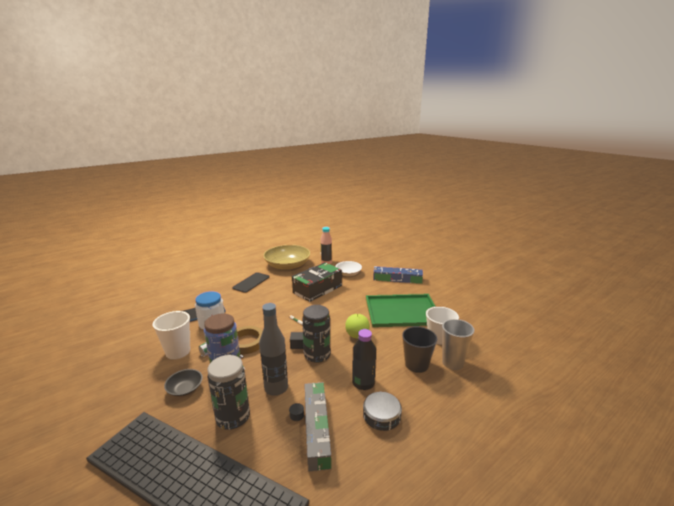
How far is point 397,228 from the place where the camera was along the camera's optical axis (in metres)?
1.967

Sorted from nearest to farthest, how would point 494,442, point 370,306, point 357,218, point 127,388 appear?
1. point 494,442
2. point 127,388
3. point 370,306
4. point 357,218

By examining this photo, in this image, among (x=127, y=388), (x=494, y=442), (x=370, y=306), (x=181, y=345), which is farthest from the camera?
(x=370, y=306)

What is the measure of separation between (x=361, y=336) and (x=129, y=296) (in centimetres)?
92.6

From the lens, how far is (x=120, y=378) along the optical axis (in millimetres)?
955

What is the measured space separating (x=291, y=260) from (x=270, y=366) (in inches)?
30.58

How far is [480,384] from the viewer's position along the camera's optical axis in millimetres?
927

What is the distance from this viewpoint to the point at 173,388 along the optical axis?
91.3 centimetres

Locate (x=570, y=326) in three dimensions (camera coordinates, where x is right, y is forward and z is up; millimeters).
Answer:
(721, 1152, -227)

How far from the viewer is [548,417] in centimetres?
83.3

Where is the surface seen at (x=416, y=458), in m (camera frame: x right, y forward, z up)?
(0.158, 0.743, -0.408)

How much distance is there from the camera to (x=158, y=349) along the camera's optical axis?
3.477 feet

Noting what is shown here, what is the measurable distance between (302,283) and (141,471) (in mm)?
706

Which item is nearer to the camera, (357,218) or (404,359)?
(404,359)

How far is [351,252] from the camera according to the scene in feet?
5.528

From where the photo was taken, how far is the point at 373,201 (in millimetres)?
2461

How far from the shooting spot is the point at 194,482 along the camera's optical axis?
26.83 inches

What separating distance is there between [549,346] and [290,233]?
1.256 meters

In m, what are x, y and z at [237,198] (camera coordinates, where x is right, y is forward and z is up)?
(-0.678, 2.535, 0.369)

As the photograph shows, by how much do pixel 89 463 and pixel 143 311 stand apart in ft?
1.887

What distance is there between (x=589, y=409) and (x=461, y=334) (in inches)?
12.46

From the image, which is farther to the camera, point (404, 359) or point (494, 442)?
point (404, 359)

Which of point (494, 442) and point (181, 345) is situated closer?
point (494, 442)
